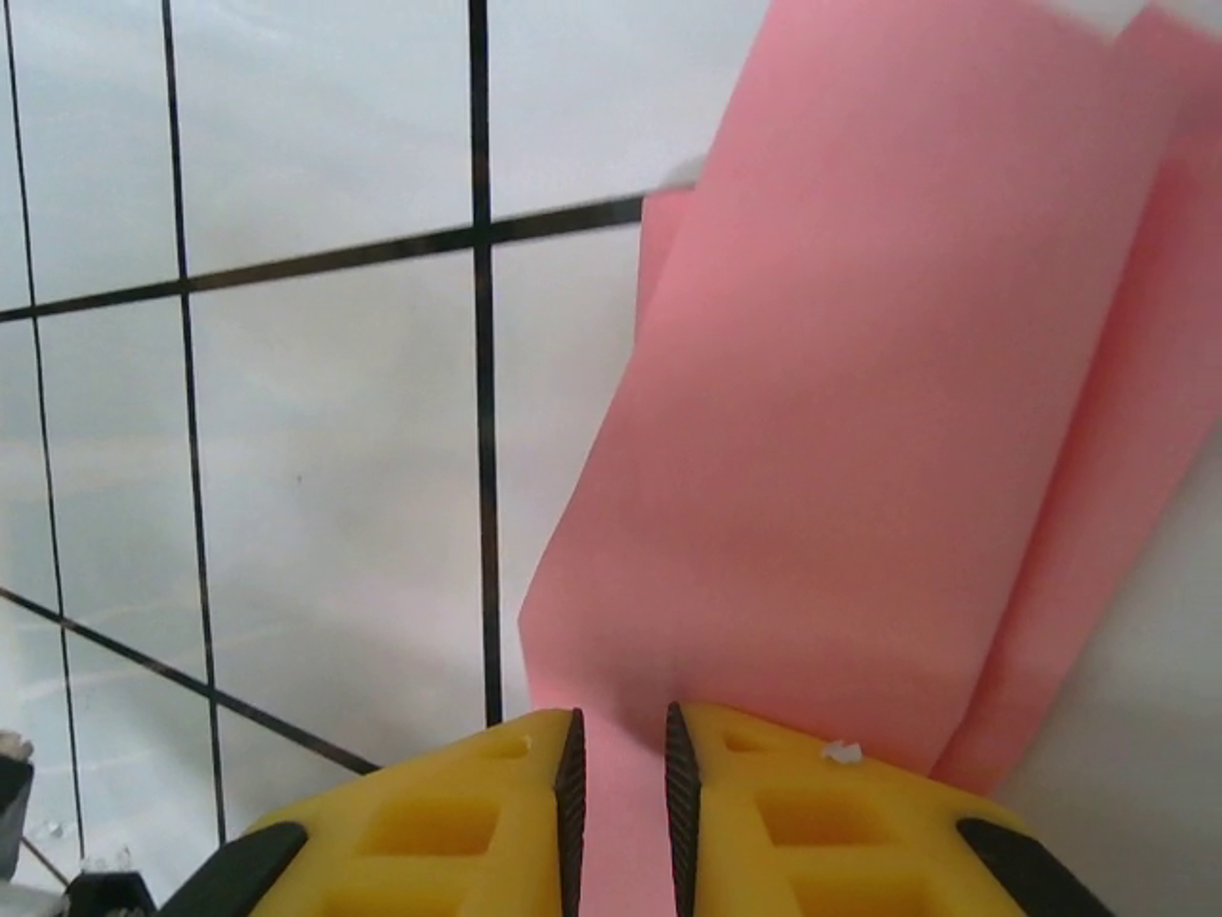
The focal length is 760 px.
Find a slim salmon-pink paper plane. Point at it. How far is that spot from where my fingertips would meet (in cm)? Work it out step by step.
Where the fingertips would meet: at (627, 745), depth ≈ 9.3 cm
Slim salmon-pink paper plane: at (913, 409), depth ≈ 8.1 cm
Forward = object depth − fingertip depth = 8.1 − 9.3 = -1.2 cm
Right of the fingertips ≈ 3.1 cm
Down from the fingertips ≈ -4.1 cm
Total distance = √(forward² + right² + down²) = √((-1.2)² + 3.1² + (-4.1)²) = 5.3 cm
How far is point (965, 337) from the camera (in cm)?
7.8
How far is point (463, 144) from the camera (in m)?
0.119
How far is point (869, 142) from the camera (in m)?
0.082
